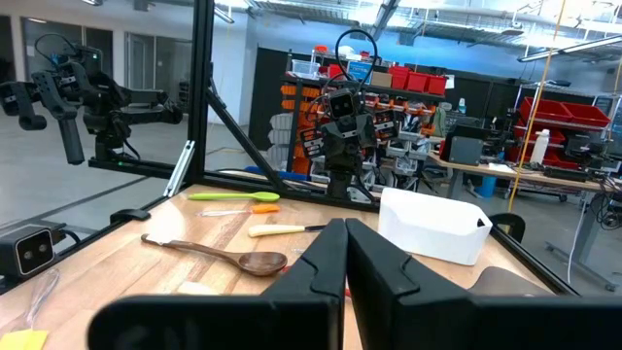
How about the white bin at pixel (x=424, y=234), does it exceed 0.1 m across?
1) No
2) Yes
2
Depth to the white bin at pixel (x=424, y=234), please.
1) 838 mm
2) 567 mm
2
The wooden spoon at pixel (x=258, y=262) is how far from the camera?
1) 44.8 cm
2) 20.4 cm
1
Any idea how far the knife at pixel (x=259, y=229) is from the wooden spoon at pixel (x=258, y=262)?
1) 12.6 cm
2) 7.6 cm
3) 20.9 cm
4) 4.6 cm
1
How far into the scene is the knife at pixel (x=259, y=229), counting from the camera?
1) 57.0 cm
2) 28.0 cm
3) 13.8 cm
1
